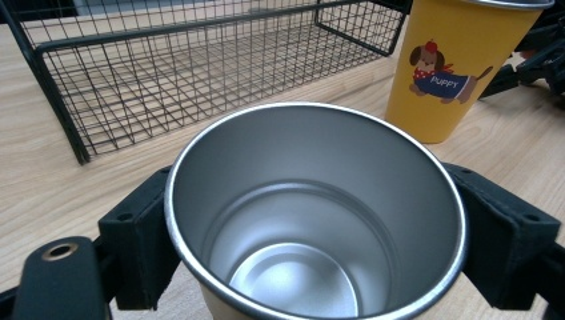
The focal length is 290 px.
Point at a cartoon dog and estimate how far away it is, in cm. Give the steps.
Pixel: (440, 83)
Opposite edges: (409, 60), (472, 89)
Span in pixels = sqrt((472 - 409)^2 + (89 - 60)^2) = 69 px
Physical span: about 4.9 cm
Distance = focal length * physical span / span in pixels = 290 * 4.9 / 69 = 20.6 cm
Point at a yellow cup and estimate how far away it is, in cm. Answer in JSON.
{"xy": [464, 36], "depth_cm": 18.4}
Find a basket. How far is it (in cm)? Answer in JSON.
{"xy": [144, 64], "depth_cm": 31.2}
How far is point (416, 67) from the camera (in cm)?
21.4
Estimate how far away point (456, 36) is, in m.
0.186
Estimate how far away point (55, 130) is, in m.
0.223
